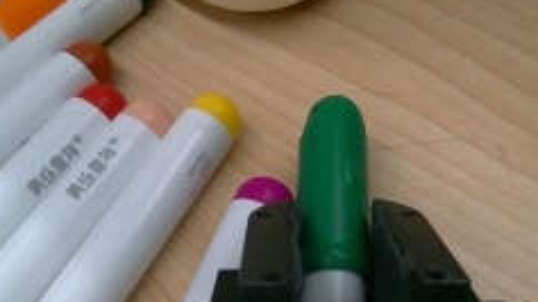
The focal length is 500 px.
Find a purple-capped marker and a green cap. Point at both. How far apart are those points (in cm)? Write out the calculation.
Purple-capped marker: at (262, 191), depth ≈ 11.0 cm
Green cap: at (330, 194), depth ≈ 9.5 cm
Difference across the image ≈ 1.4 cm
Depth difference = 11.0 - 9.5 = 1.5 cm
Distance = √(difference across the image² + depth difference²) = √(1.4² + 1.5²) = 2.1 cm
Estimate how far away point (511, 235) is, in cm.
11.9
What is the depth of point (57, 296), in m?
0.10
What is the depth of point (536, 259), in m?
0.12
